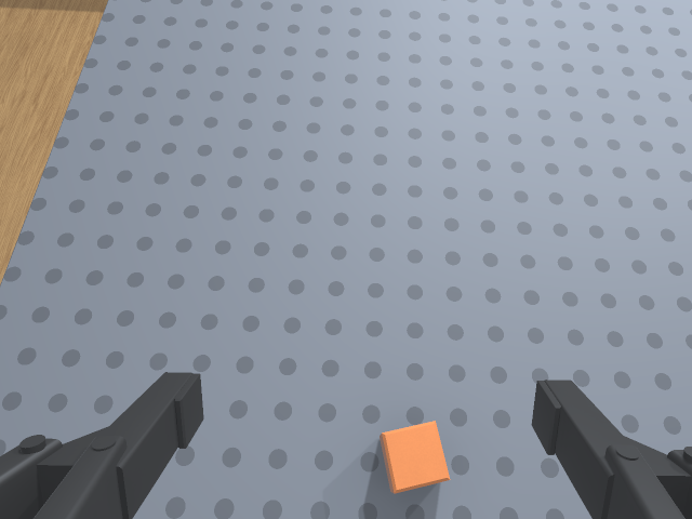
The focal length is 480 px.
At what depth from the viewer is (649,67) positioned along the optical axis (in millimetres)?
351

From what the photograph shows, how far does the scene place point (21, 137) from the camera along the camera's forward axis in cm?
126.0

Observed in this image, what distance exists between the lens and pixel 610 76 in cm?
34.8

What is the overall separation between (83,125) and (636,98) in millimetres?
393

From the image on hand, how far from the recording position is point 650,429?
246 millimetres

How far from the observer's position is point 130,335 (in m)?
0.274

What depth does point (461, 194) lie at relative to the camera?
0.308 meters

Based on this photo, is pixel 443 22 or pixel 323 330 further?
pixel 443 22

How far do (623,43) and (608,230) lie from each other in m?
0.174

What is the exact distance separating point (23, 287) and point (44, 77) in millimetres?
1324

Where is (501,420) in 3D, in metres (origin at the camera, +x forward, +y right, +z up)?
(0.250, 0.084, -0.086)

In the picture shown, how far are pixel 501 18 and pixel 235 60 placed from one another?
212 mm

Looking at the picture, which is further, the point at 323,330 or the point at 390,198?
the point at 390,198

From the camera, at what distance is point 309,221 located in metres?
0.302

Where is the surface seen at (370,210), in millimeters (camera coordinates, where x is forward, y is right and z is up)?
(304, 16, 31)

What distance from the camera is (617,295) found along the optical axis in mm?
277
